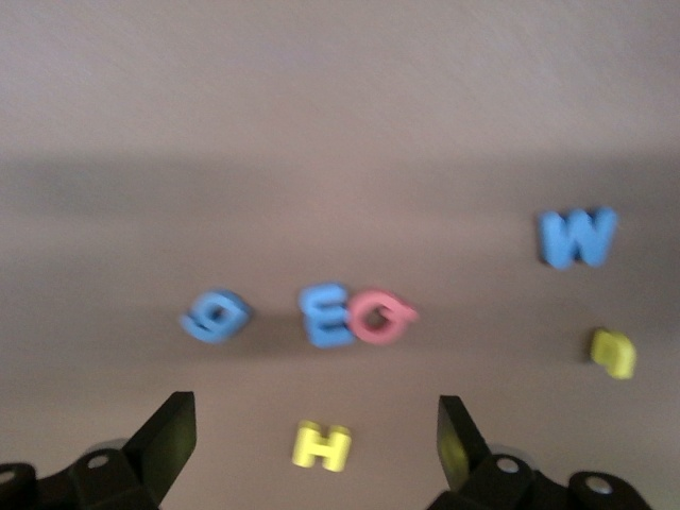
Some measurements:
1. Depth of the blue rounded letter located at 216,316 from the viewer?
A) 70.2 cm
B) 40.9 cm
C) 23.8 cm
C
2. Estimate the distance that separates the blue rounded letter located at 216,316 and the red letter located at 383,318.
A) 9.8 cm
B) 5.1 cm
A
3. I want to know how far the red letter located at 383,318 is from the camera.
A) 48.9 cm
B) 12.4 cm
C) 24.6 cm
C
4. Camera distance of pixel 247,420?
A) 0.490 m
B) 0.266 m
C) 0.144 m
B
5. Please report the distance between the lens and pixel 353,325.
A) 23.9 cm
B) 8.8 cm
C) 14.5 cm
A
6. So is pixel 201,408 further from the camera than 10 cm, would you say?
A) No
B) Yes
B
